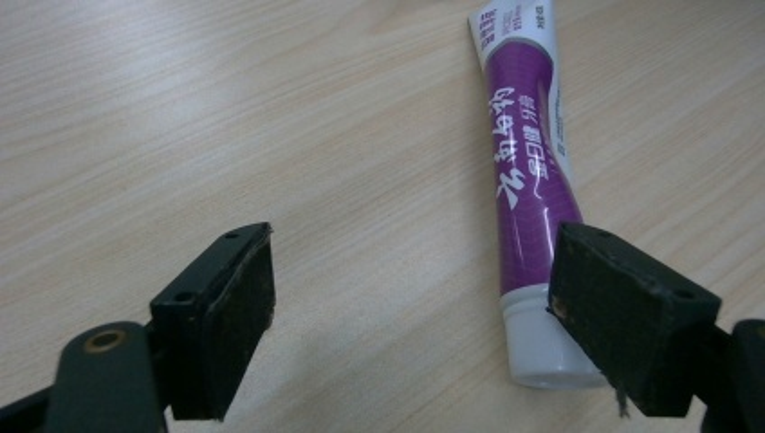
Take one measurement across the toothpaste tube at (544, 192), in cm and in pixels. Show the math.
Actual size ≈ 2.4 cm
Endpoints: (497, 200), (570, 189)
Size in the image = sqrt((570 - 497)^2 + (200 - 189)^2) = 74 px
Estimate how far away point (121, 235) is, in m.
0.142
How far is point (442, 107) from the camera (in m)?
0.182
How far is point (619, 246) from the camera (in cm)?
7.9
